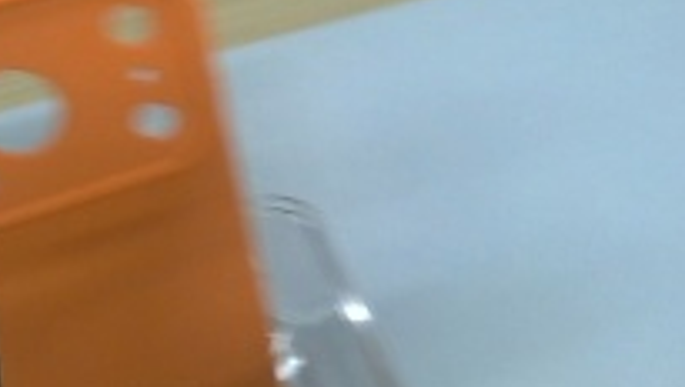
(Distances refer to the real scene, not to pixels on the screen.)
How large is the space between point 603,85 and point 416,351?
5.84 inches

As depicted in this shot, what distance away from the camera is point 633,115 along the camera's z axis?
0.311m

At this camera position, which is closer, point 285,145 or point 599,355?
point 599,355

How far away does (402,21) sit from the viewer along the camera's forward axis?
327mm

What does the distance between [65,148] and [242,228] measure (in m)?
0.045

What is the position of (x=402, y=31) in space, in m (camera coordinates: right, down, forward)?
(0.025, -0.071, 0.323)

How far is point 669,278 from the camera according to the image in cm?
27.3

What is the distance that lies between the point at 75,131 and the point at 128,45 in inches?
0.81

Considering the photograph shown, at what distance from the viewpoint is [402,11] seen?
12.98 inches

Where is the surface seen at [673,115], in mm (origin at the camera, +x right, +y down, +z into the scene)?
(136, -32, 313)

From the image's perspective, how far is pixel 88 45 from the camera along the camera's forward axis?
0.444 feet

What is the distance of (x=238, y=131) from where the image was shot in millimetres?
287

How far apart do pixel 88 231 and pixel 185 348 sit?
0.145 feet

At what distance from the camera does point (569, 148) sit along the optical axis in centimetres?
29.9

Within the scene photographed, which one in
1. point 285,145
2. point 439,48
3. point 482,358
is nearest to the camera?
point 482,358

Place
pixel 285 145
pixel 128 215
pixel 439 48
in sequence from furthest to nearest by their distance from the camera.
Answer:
pixel 439 48, pixel 285 145, pixel 128 215

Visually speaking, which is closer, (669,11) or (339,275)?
(339,275)

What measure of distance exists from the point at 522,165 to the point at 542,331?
0.069 meters

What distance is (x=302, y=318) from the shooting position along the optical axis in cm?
25.0

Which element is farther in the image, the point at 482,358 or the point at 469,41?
the point at 469,41

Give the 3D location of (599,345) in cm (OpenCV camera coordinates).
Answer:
(8.8, 5.3, 25.6)

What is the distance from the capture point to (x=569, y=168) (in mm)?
294

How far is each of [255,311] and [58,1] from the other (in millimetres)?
90
